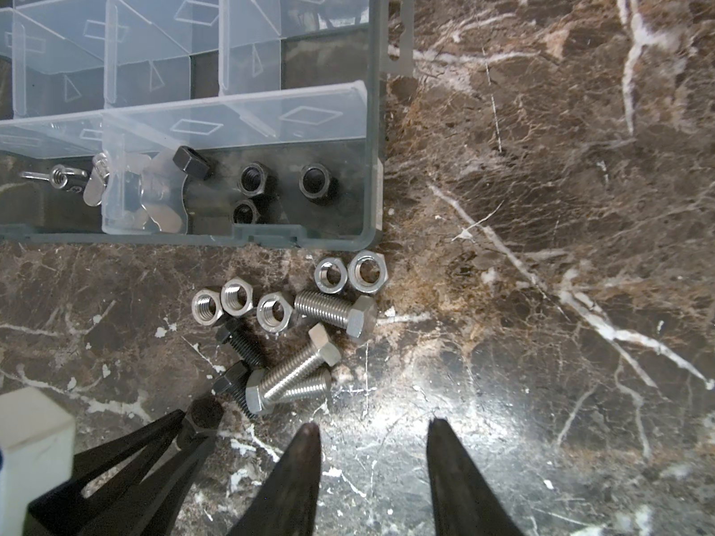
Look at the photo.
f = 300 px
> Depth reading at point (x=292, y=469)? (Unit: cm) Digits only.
7
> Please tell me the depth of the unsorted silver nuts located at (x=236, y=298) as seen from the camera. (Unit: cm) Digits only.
21
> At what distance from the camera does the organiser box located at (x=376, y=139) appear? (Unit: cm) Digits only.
14
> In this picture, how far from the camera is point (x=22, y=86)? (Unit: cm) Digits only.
20
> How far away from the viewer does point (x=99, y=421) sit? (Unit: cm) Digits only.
26
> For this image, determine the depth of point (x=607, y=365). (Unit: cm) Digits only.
15
